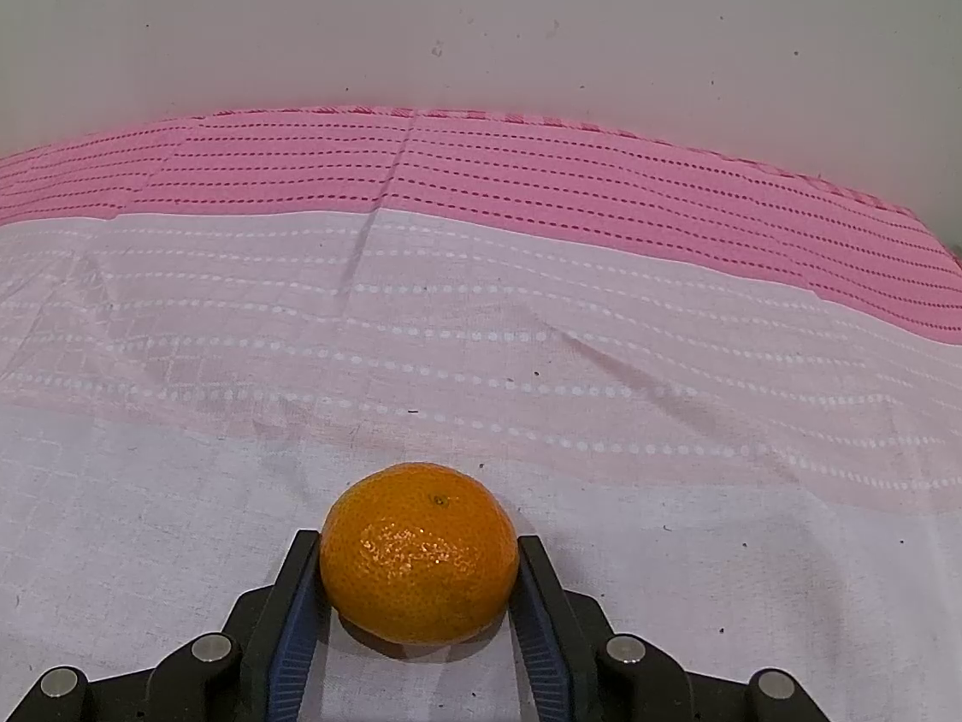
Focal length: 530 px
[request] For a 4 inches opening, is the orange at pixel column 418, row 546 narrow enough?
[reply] yes
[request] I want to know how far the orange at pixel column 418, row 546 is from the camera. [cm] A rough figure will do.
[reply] around 9 centimeters
